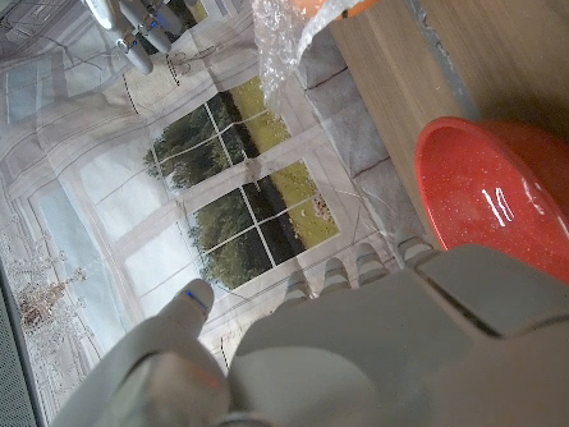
[request] Can you tell me whether the surface at (136, 160) or the surface at (466, 170) is closer to the camera?
[reply] The surface at (466, 170)
[request] distance camera the bowl at (521, 207)
[inches]
[reply] ~8.4 in
[request] What's the depth to the surface at (13, 157)? [inches]
[reply] ~24.3 in
[request] Given the surface at (67, 35) and the surface at (209, 108), return the one farther from the camera.
[reply] The surface at (67, 35)
[request] For this image, is the surface at (171, 253) less than 40 in away from the camera?
[reply] Yes
[request] How far off is the surface at (255, 168) from whoever took this picture? [inches]
[reply] ~20.3 in
